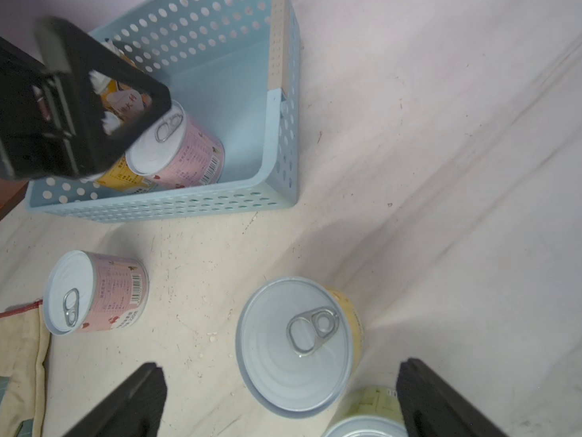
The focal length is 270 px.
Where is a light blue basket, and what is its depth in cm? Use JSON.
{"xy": [215, 42], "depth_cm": 31.6}
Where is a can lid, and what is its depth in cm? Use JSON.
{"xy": [294, 348], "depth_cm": 16.2}
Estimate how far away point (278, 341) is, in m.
0.167
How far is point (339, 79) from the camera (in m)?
0.264
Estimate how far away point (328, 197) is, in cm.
24.0
